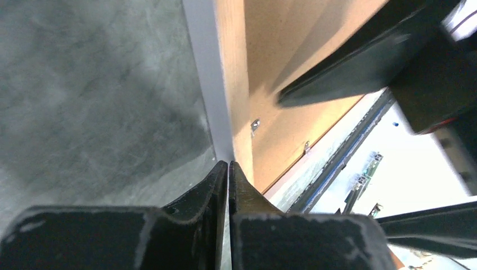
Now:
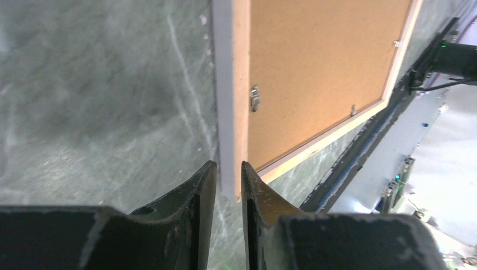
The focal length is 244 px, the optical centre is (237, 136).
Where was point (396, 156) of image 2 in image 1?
[370, 153]
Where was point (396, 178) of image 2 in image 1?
[364, 172]
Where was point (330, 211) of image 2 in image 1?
[313, 208]
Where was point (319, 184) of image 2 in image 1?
[309, 184]
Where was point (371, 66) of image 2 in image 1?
hidden
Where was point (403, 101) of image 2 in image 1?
[389, 103]
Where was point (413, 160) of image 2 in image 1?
[381, 157]
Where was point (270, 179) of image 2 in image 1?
[277, 186]
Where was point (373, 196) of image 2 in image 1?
[346, 190]
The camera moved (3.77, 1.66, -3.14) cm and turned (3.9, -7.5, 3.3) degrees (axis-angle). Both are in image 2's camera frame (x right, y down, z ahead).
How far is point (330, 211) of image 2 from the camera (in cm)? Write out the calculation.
Same point in image 1: (313, 208)
Lens distortion: small
Corrected for the turn = (313, 208) rotated by (-3.9, 7.5, -3.3) degrees = (357, 225)
Parallax in x = 357 − 330 = 27 px
Pixels from centre = 357 − 237 = 120 px
Depth = (focal length × move right − pixels from centre × move ahead) / parallax = (244 × 3.77 − 120 × (-3.14)) / 27 = (919.88 − (-376.8)) / 27 = 1296.68 / 27 = 48.0 cm
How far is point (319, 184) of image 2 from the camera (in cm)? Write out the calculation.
Same point in image 1: (309, 184)
Lens distortion: small
Corrected for the turn = (309, 184) rotated by (-3.9, 7.5, -3.3) degrees = (350, 199)
Parallax in x = 350 − 319 = 31 px
Pixels from centre = 350 − 237 = 113 px
Depth = (focal length × move right − pixels from centre × move ahead) / parallax = (244 × 3.77 − 113 × (-3.14)) / 31 = (919.88 − (-354.82)) / 31 = 1274.7 / 31 = 41.1 cm
